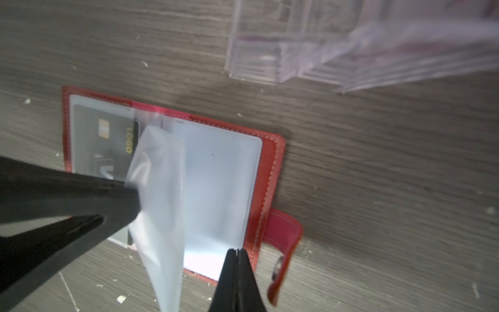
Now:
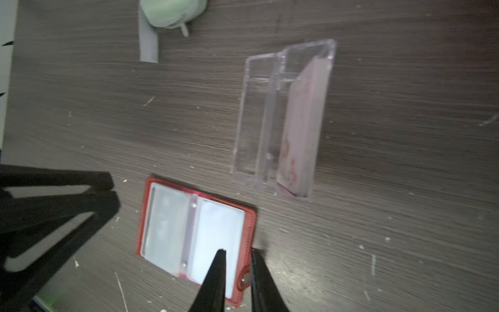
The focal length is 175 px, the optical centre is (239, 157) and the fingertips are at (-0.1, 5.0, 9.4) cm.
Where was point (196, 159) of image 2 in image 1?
[153, 47]
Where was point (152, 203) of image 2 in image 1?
[79, 135]
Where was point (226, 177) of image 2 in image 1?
[215, 80]
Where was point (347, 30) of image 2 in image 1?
out of view
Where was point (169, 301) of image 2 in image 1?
[129, 286]
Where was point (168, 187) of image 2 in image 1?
[104, 102]
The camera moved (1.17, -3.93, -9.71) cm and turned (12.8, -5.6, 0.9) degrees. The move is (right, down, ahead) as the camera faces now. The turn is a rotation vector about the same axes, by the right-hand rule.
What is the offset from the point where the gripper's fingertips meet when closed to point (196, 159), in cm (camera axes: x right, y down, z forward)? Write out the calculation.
Match in image 1: (153, 47)
Lens distortion: small
Without the rotation = (153, 47) rotated by (-12.8, 5.6, -0.9) degrees = (179, 100)
Parallax in y = 100 - 159 = -59 px
Pixels from centre = 100 - 157 = -57 px
Depth = (focal length * move down - pixels from centre * move ahead) / parallax = (175 * (-3.93) - (-57) * (-9.71)) / (-59) = (-687.75 - 553.47) / (-59) = -1241.22 / (-59) = 21.0 cm
Right of the camera = (x - centre x) * depth / focal length = (196 - 239) * 21.0 / 175 = -5.2 cm
Down from the camera = (y - centre y) * depth / focal length = (159 - 157) * 21.0 / 175 = 0.2 cm
From the fingertips = (right, down, depth) - fingertips = (-5.2, 0.2, 21.0) - (-0.1, 5.0, 9.4) = (-5.1, -4.8, 11.6) cm
Between the fingers? no
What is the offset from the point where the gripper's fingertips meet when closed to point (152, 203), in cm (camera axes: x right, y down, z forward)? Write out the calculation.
Match in image 1: (79, 135)
Lens distortion: small
Without the rotation = (79, 135) rotated by (-12.8, 5.6, -0.9) degrees = (108, 177)
Parallax in x = 108 - 152 = -44 px
Pixels from centre = 108 - 239 = -131 px
Depth = (focal length * move right - pixels from centre * move ahead) / parallax = (175 * 1.17 - (-131) * (-9.71)) / (-44) = (204.75 - 1272.01) / (-44) = -1067.26 / (-44) = 24.3 cm
Right of the camera ~ -12.0 cm
Down from the camera ~ 6.0 cm
From the fingertips = (right, down, depth) - fingertips = (-12.0, 6.0, 24.3) - (-0.1, 5.0, 9.4) = (-11.9, 1.0, 14.9) cm
Between the fingers? no
